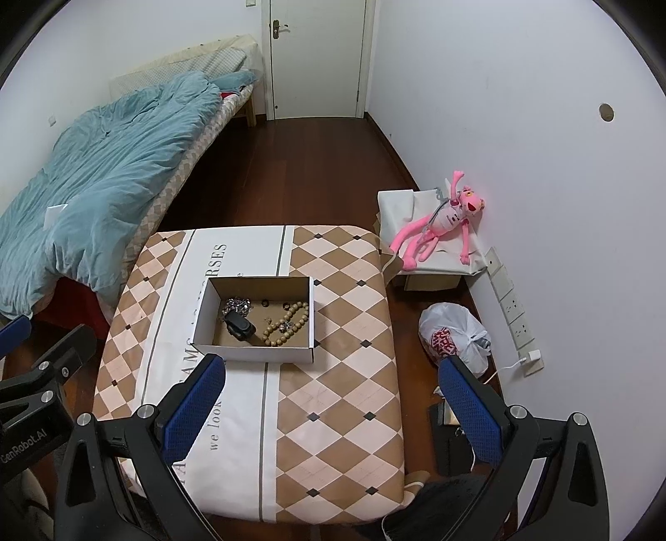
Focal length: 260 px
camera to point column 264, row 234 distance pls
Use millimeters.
553
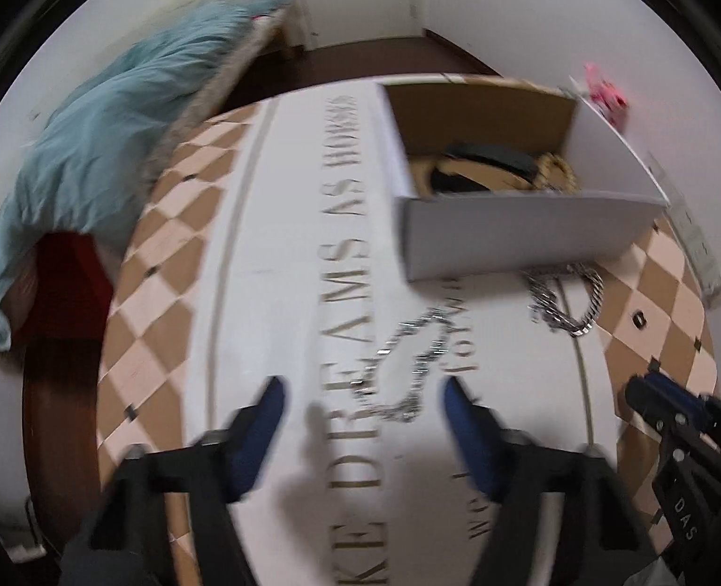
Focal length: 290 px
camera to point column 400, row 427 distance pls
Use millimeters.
135
